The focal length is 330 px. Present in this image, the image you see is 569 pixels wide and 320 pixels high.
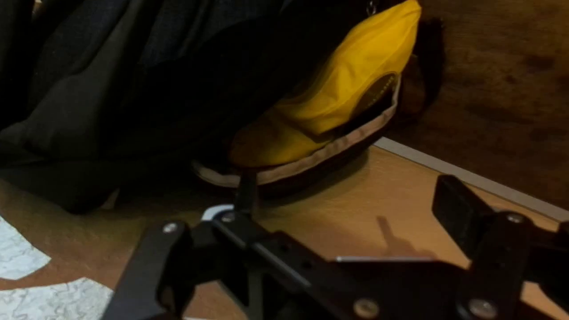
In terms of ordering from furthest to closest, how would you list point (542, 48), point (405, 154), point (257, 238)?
point (405, 154)
point (542, 48)
point (257, 238)

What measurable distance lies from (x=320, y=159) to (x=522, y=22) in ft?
0.693

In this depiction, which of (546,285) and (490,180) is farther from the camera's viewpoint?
(490,180)

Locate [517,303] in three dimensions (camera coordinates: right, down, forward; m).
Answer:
(0.050, 0.031, 0.071)

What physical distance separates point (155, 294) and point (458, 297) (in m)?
0.070

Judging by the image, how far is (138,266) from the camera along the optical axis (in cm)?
8.9

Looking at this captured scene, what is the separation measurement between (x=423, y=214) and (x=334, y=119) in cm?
13.8

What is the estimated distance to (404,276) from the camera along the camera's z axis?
8.9 cm

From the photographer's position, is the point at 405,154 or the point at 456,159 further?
the point at 405,154

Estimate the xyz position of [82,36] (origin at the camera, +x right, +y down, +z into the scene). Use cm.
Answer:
(-16.2, -9.9, 25.9)

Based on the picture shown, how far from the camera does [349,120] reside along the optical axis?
281 millimetres

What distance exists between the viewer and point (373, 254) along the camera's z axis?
0.944 feet

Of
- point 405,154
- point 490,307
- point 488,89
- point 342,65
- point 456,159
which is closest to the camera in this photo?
point 490,307

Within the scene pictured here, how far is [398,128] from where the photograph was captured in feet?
1.201

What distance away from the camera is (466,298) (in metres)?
0.071

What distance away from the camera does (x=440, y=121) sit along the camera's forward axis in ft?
1.113

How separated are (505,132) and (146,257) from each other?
0.333m

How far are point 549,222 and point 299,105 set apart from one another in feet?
0.872

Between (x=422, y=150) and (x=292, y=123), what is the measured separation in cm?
17.0

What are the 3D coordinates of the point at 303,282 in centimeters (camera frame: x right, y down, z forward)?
(0.4, 2.9, 7.8)

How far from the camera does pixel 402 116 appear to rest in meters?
0.360

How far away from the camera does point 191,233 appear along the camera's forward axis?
0.113 m

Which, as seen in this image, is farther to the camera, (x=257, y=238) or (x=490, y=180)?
(x=490, y=180)
